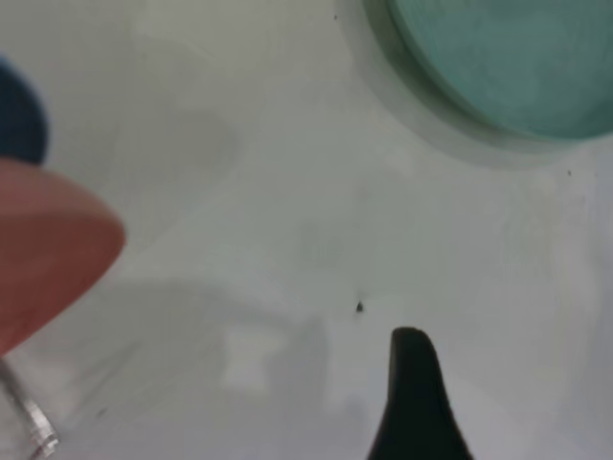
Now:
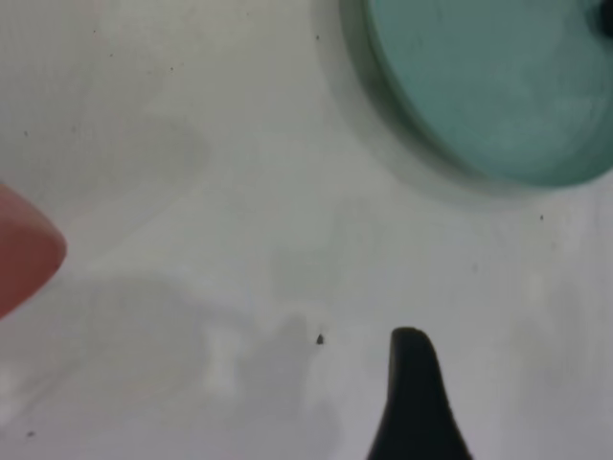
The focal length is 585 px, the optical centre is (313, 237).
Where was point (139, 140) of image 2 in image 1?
[175, 130]
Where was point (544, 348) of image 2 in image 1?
[580, 300]
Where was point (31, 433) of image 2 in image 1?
[101, 412]
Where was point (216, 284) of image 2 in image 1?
[259, 261]
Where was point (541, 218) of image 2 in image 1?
[569, 173]
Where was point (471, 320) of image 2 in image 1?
[506, 278]
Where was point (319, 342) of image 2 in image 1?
[359, 310]
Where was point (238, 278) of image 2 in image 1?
[279, 254]
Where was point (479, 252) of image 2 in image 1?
[510, 211]
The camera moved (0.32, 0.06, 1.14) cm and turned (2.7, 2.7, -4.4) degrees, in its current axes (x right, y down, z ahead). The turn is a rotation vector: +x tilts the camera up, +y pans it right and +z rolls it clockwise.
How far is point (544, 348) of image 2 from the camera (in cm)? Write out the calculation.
Same point in image 1: (580, 300)
Lens distortion: small
Corrected for the turn = (580, 300) rotated by (-2.7, -2.7, 4.4) degrees = (543, 346)
Disparity in y = 346 - 348 = -2 px, too small to triangulate
Estimated depth ~ 33.4 cm
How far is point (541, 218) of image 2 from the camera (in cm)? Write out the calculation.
Same point in image 1: (569, 173)
Lens distortion: small
Corrected for the turn = (569, 173) rotated by (-2.7, -2.7, 4.4) degrees = (539, 220)
Disparity in x = 539 - 541 = -2 px, too small to triangulate
Estimated depth ~ 34.7 cm
